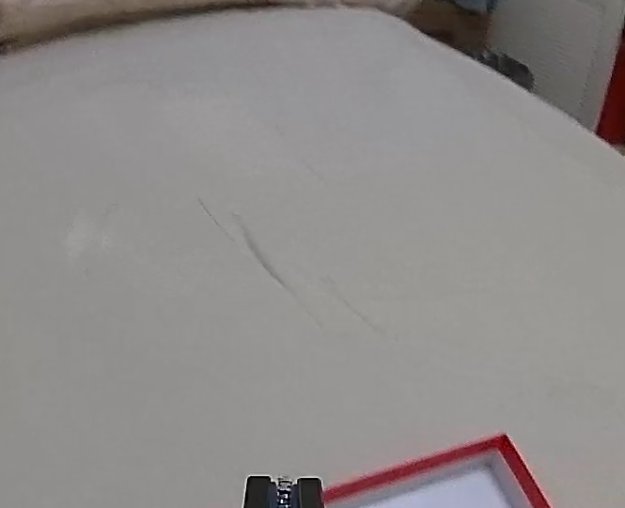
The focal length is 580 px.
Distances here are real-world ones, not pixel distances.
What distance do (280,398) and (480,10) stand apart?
5.034 feet

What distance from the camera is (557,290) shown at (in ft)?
1.68

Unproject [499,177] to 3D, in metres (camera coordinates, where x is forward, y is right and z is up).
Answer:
(0.665, 0.223, 0.095)

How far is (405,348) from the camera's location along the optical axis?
0.45m

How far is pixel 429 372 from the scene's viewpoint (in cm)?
43.0

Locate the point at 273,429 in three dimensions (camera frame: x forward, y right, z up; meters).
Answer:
(0.386, -0.027, -0.121)

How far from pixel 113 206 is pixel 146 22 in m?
0.73

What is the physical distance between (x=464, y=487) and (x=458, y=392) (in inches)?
3.39

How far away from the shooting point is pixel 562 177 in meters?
0.69

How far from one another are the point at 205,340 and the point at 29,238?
0.25 meters

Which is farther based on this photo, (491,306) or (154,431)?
(491,306)

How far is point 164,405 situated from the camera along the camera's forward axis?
399 mm

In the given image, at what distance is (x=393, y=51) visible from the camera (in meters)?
1.00

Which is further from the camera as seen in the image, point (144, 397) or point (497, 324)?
point (497, 324)

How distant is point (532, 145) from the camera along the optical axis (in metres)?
0.75

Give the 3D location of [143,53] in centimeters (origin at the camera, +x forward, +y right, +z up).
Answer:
(97.6, -29.8, 37.1)

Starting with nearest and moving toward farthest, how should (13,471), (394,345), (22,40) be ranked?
1. (13,471)
2. (394,345)
3. (22,40)

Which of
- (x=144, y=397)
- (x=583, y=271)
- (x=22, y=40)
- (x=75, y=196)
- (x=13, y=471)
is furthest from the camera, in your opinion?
(x=22, y=40)

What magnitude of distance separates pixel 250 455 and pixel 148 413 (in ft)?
0.27

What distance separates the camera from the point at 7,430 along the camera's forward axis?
373 mm

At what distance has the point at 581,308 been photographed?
494 mm

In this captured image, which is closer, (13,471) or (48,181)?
(13,471)

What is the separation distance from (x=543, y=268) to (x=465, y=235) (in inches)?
3.35
